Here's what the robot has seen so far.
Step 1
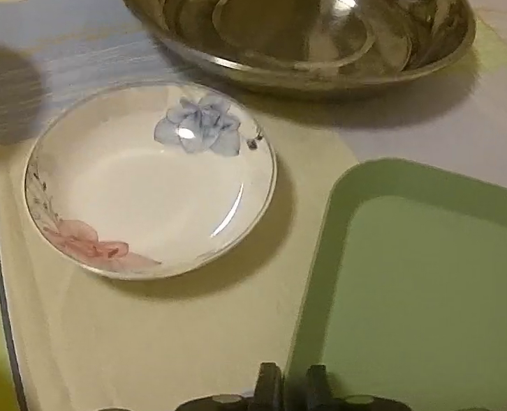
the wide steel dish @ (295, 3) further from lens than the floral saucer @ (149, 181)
Yes.

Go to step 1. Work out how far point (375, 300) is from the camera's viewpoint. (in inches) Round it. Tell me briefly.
Close to 8 inches.

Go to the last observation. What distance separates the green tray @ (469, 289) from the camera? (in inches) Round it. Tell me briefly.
Depth: 8 inches.

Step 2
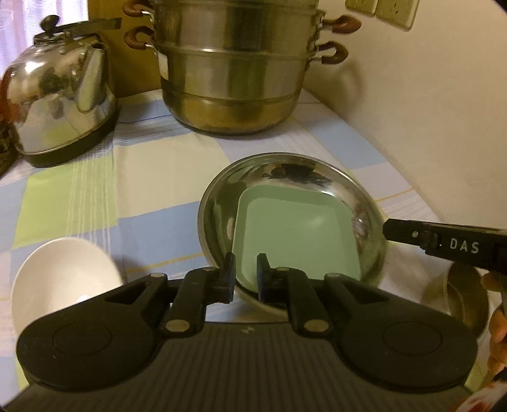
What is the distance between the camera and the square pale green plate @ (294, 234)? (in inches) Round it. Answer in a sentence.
I'd say 11 inches.

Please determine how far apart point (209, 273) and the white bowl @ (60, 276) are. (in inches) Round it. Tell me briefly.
About 7 inches, straight-line.

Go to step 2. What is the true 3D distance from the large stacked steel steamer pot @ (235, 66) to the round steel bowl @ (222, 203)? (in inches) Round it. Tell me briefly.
~7 inches

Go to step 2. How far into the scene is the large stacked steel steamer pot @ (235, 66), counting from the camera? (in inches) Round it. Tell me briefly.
About 11 inches from the camera.

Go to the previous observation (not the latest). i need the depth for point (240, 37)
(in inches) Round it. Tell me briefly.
Approximately 12 inches.

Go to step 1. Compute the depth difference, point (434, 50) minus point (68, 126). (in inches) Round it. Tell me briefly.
Roughly 2 inches farther from the camera.

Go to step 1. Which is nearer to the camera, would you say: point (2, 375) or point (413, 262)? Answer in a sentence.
Point (2, 375) is nearer.

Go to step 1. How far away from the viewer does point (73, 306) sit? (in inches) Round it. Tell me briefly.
8 inches, roughly.

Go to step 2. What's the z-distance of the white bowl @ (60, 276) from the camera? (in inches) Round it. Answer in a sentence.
The depth is 7 inches.

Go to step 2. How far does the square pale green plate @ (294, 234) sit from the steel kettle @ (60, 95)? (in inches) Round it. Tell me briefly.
Around 15 inches, point to point.

